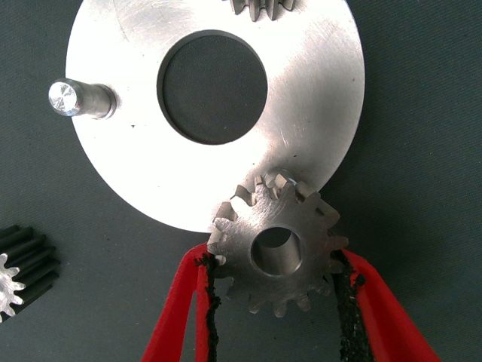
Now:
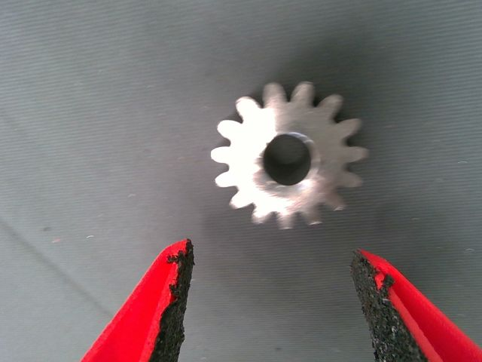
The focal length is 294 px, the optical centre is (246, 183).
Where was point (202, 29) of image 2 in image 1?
out of view
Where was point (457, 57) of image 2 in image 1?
[86, 189]
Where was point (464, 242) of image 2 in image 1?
[156, 291]
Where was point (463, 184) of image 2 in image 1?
[133, 256]
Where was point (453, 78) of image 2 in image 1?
[90, 199]
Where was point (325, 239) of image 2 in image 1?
[74, 313]
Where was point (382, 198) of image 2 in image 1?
[92, 278]
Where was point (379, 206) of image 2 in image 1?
[93, 283]
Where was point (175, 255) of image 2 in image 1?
on the gripper
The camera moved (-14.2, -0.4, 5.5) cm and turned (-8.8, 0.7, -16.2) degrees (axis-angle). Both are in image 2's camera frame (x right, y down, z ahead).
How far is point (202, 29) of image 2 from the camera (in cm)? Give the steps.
In image 1: out of view, so can't triangulate
Depth: about 9.3 cm
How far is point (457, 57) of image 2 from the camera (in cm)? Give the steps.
In image 1: (86, 189)
Lens distortion: small
With the camera's turn undone = (86, 189) rotated by (8.8, -0.7, 16.2) degrees = (89, 97)
Parallax in x = 89 - 457 = -368 px
Pixels from centre = 89 - 246 = -157 px
Depth = (focal length * move right - pixels from centre * move ahead) / parallax = (294 * (-14.2) - (-157) * 5.5) / (-368) = (-4174.8 - (-863.5)) / (-368) = -3311.3 / (-368) = 9.0 cm
